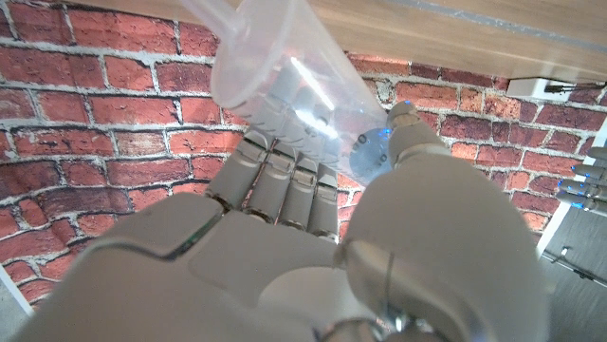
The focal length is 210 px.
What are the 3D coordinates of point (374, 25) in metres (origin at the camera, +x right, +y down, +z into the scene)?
(0.110, -0.232, 0.346)

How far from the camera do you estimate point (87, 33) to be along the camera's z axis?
41.9cm

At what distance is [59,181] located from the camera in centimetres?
50.3

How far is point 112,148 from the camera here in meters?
0.498

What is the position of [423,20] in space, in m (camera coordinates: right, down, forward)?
(0.171, -0.214, 0.309)

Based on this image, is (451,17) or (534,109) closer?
(451,17)

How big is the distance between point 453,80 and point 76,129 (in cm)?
95.0

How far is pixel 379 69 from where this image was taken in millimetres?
547

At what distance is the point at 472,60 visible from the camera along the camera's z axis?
0.482m

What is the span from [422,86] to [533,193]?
621 mm

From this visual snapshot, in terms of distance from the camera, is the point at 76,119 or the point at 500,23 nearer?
the point at 500,23

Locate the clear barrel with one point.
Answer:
(285,80)

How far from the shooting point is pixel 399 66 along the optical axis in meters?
0.556

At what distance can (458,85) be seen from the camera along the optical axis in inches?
23.27

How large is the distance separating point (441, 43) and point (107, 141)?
0.739 metres

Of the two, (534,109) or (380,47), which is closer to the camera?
(380,47)

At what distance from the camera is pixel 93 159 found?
50.1 centimetres

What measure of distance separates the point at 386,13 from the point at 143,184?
630mm
